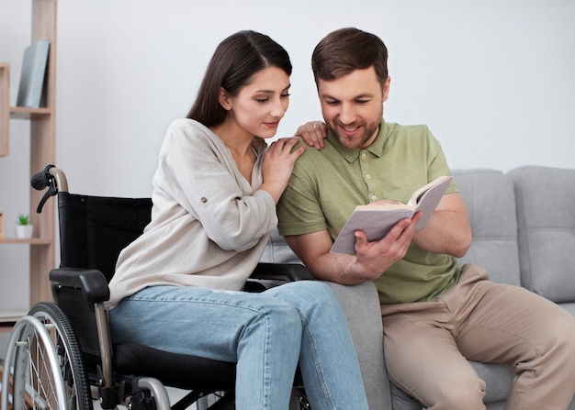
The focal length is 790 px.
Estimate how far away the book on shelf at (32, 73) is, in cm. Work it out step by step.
Endpoints: (38, 40), (29, 107)
Actual span ≈ 25.7 cm
Span in pixels = sqrt((38 - 29)^2 + (107 - 40)^2) = 68 px
Distance = focal length * actual span / span in pixels = 790 * 25.7 / 68 = 298.6 cm
